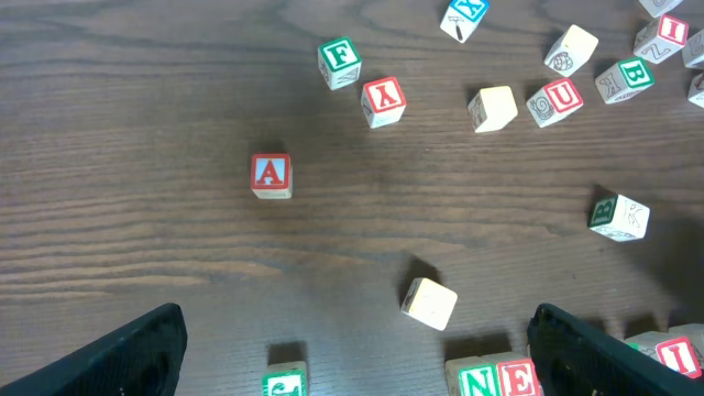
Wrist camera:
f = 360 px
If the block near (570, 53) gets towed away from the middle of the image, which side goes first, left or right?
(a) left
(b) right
b
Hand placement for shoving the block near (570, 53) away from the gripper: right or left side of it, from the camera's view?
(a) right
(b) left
b
